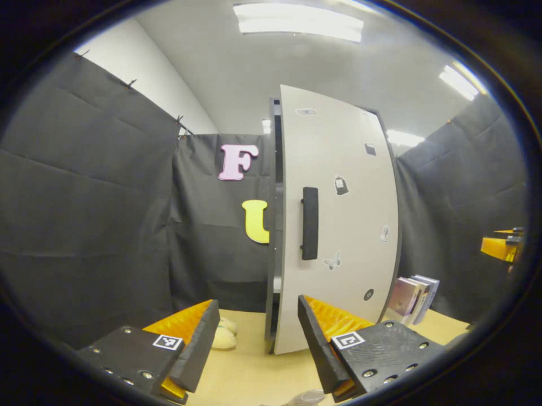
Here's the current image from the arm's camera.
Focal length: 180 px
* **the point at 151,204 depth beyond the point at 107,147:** 34.1 cm
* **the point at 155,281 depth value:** 88.6 cm
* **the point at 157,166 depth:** 109.2 cm
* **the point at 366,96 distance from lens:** 177.4 cm
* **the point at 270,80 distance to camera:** 194.6 cm
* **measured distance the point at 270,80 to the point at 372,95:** 139.4 cm
